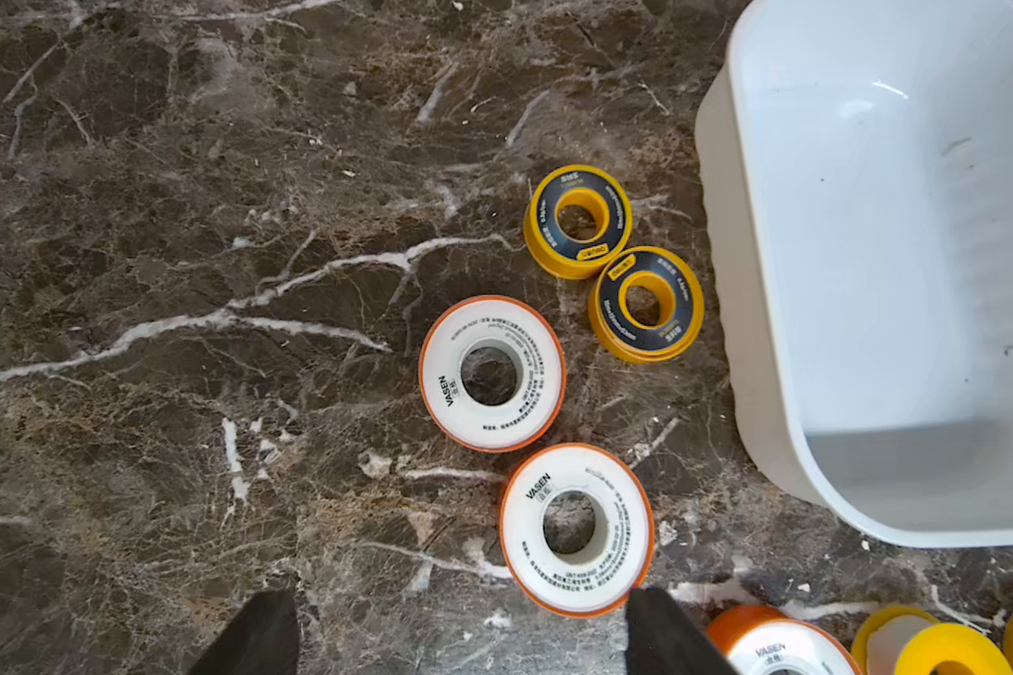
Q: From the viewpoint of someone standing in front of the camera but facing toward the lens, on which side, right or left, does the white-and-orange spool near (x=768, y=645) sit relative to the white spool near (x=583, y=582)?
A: Left
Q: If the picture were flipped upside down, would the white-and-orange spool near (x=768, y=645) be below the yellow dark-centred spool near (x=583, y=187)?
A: No
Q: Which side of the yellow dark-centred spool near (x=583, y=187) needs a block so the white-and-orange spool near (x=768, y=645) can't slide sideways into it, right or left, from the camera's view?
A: Right
